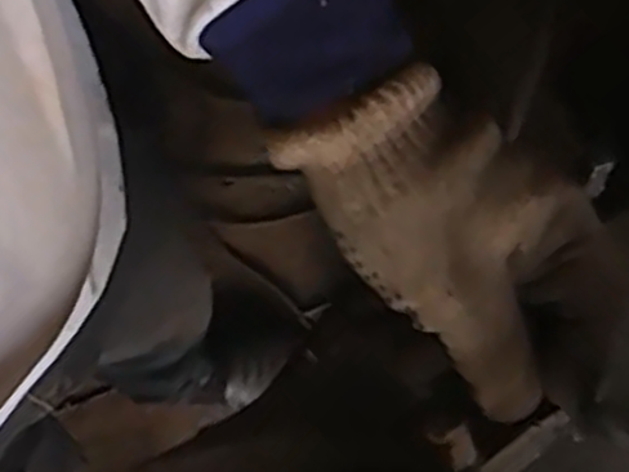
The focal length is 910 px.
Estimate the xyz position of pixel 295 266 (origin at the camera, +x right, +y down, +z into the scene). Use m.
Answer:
(-0.025, 0.041, 1.235)

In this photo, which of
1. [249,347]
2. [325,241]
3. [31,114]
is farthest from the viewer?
[325,241]

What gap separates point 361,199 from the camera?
11.75 inches

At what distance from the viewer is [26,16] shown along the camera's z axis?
0.28 meters

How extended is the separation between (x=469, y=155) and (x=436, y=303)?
0.05 m

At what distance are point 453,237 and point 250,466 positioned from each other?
0.10m

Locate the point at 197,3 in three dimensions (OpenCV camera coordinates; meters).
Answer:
(-0.040, -0.079, 0.311)

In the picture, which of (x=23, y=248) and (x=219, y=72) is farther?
(x=219, y=72)

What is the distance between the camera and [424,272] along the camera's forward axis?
0.955ft

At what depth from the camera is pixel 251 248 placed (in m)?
1.24

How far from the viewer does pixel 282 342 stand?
44.90 inches

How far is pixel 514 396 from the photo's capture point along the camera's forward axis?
322 millimetres

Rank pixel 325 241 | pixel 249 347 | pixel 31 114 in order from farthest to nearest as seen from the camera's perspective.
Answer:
pixel 325 241
pixel 249 347
pixel 31 114

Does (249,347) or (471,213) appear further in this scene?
(249,347)

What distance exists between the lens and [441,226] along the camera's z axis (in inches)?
11.45

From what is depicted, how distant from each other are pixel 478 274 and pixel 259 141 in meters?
1.00

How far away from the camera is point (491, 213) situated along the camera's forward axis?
293mm

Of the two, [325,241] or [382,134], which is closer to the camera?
[382,134]

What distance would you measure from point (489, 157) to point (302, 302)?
92.6 cm

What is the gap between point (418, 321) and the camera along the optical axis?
0.30 m

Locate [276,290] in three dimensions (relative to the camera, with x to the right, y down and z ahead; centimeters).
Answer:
(-5.0, 7.3, 121.6)

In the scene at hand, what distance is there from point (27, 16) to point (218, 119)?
0.99 metres

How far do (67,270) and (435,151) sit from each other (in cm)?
13.5
